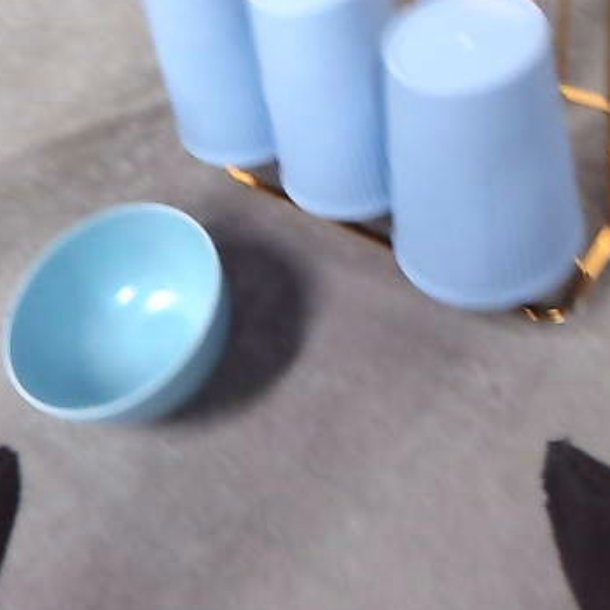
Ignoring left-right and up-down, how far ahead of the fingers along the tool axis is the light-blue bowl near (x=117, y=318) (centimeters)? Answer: About 30 cm, forward only.
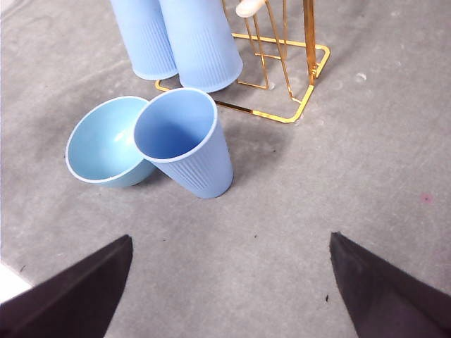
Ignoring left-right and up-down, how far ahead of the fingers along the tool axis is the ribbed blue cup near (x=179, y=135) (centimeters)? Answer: About 23 cm, forward only.
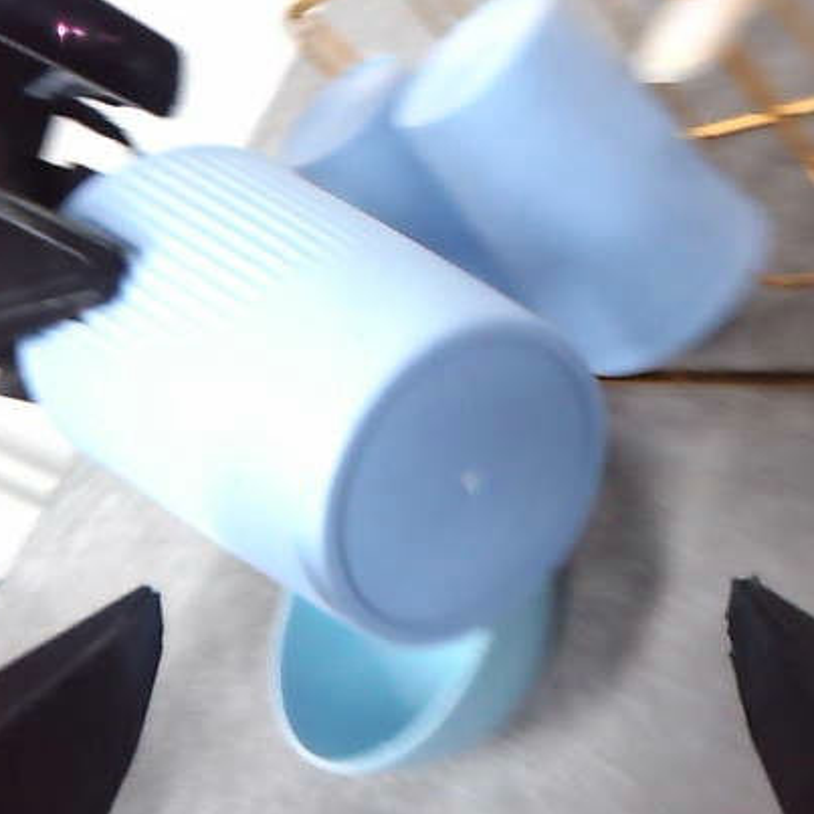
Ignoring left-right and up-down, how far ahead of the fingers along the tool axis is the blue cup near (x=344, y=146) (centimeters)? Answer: About 22 cm, forward only.
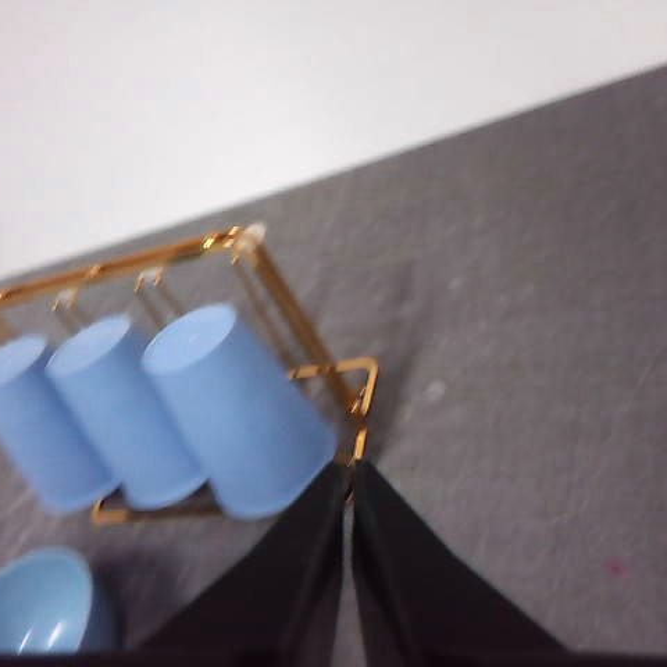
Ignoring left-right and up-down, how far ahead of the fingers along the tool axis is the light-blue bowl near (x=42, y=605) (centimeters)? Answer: About 21 cm, forward only.
